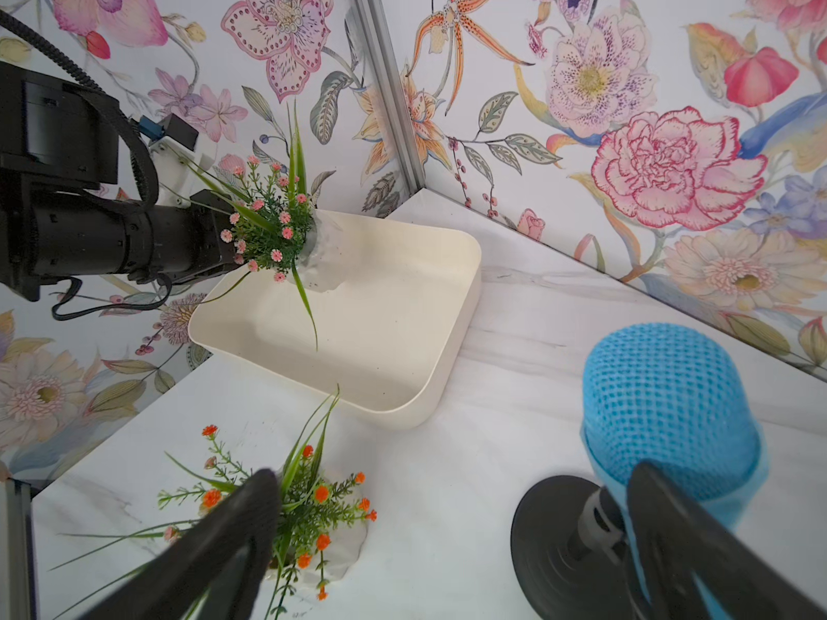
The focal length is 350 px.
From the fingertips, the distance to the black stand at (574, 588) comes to 11.0 in.
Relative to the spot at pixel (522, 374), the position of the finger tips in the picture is lower.
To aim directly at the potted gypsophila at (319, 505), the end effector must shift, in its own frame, down.
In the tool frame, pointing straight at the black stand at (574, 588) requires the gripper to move down.
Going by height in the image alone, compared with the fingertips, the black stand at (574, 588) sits lower.
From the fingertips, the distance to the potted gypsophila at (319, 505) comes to 7.6 in.
